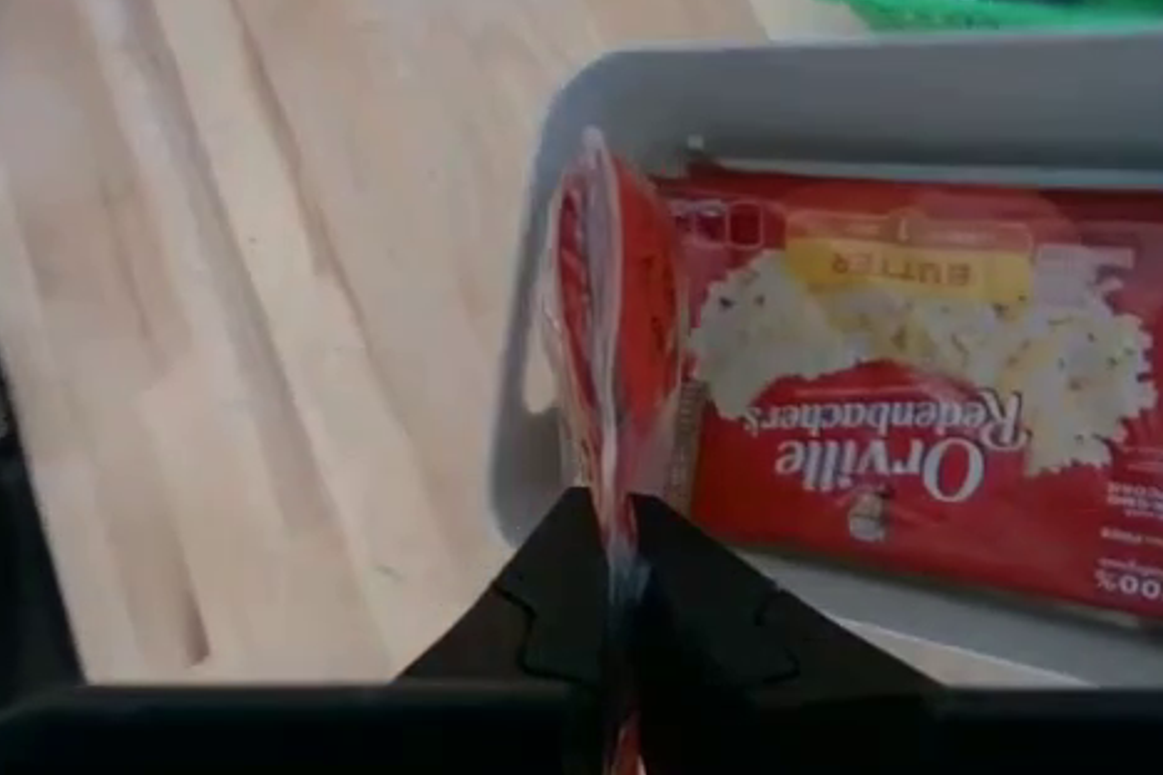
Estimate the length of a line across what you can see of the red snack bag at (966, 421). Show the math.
Real size ≈ 10.3 cm
Endpoints: (959, 581), (977, 186)
Size in the image = √((977 - 959)² + (581 - 186)²) = 395 px
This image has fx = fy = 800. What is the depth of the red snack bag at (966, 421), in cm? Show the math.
Depth = focal length · real size / size in the image = 800 · 10.3 / 395 = 20.9 cm
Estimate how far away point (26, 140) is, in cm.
45.1
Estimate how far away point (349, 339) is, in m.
0.343
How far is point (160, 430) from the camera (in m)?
0.395
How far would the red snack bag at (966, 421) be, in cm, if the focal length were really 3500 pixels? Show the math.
Depth = focal length · real size / size in the image = 3500 · 10.3 / 395 = 91.3 cm
